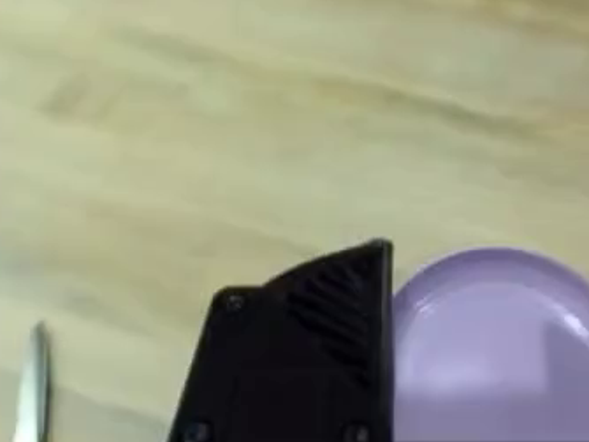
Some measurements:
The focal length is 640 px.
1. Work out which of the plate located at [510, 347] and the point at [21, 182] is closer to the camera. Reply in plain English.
Comparing how far the plate located at [510, 347] and the point at [21, 182] are from the camera, the nearer is the plate located at [510, 347].
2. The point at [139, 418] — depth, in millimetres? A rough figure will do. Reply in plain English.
Along the camera's viewing axis, the point at [139, 418] is 438 millimetres out.
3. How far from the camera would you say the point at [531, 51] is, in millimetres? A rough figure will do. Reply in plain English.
The camera is separated from the point at [531, 51] by 483 millimetres.
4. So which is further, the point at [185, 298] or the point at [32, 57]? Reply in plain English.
Between the point at [32, 57] and the point at [185, 298], the one that lies farther from the camera is the point at [32, 57].
